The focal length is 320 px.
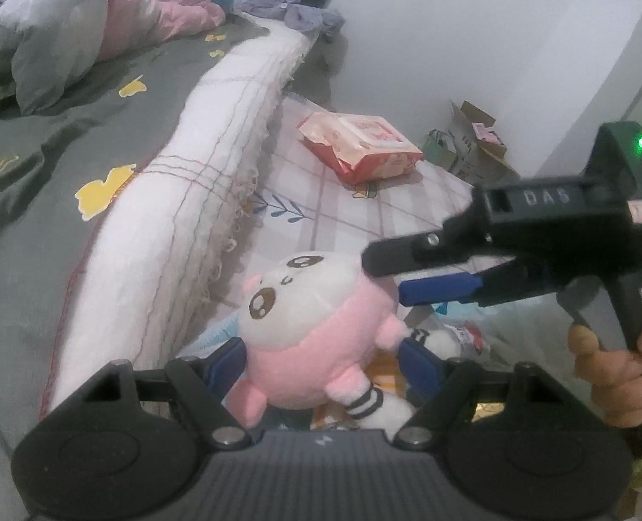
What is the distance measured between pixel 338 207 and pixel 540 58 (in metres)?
1.973

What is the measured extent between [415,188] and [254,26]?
784 mm

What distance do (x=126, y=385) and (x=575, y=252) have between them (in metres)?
0.199

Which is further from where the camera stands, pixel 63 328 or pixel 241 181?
pixel 241 181

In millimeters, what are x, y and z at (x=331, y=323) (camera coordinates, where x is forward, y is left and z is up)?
(142, -5, -29)

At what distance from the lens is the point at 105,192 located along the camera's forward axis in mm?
170

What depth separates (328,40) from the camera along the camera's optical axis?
53.89 inches

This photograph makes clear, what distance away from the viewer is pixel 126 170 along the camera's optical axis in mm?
190

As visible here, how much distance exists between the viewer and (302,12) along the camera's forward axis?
102.5cm

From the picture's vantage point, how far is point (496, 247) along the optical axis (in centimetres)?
12.8

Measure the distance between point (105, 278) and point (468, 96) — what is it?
6.730 feet

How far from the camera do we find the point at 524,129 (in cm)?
143.4

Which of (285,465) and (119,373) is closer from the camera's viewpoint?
(285,465)

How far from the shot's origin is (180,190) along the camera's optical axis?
19.1 centimetres

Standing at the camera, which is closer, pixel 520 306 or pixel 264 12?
pixel 520 306

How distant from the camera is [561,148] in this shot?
119.9 centimetres

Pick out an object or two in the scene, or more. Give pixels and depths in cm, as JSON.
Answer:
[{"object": "checked floor mat", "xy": [362, 216], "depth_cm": 36.0}, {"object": "round pink plush", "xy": [311, 318], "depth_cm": 14.2}, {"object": "red-and-white wipes pack", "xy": [362, 149], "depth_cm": 36.7}]

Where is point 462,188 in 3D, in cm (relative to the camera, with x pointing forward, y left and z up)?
(56.6, -27.7, 14.2)
